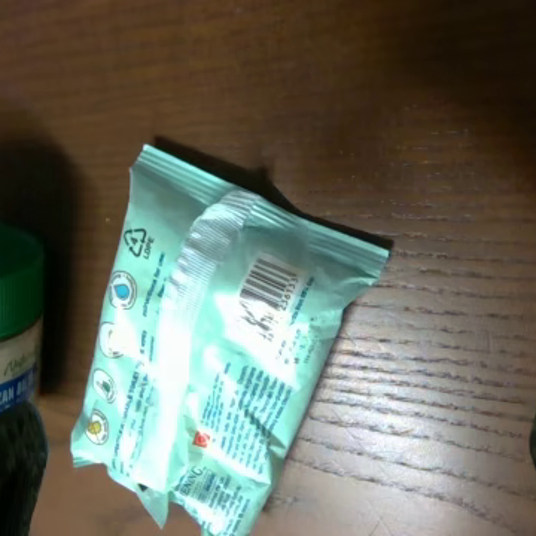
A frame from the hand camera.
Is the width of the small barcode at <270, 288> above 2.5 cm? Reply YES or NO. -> NO
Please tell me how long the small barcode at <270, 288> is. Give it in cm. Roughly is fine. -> 2 cm
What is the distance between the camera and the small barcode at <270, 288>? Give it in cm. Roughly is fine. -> 14 cm
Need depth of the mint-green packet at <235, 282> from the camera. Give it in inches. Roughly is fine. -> 6 in
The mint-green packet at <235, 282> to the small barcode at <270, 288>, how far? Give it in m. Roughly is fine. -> 0.01 m
